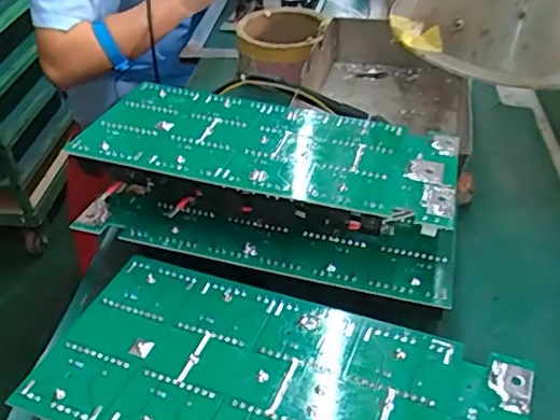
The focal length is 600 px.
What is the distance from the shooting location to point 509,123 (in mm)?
706

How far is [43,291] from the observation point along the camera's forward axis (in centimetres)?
170.5

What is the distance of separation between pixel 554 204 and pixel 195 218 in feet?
1.133

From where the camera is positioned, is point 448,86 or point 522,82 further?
point 448,86

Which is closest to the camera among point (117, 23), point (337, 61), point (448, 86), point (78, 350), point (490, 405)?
point (490, 405)

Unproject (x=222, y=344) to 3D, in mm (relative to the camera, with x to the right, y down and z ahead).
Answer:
(-37, 87, 386)

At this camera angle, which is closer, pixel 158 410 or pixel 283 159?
pixel 158 410

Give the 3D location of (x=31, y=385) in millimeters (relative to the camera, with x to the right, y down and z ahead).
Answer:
(-152, 107, 367)

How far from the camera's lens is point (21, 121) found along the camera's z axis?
158.8cm

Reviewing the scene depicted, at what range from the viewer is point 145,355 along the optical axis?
382 mm

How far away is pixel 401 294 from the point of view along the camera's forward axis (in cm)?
41.4

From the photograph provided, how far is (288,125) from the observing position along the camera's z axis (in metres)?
0.503

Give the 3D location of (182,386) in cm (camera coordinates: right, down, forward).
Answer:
(-5.9, 10.6, 36.1)

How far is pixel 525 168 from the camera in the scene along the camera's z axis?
628 millimetres

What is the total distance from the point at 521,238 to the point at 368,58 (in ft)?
1.084

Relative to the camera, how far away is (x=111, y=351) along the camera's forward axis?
0.384 meters

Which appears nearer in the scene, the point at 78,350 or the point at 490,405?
the point at 490,405

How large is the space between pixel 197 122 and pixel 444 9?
9.17 inches

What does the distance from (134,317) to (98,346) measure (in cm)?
3.2

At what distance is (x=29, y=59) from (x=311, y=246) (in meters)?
1.349

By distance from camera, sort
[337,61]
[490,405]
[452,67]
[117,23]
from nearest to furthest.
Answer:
[490,405] → [452,67] → [337,61] → [117,23]

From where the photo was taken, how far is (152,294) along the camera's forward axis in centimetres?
42.6

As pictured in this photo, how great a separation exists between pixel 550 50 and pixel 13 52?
140.8 centimetres
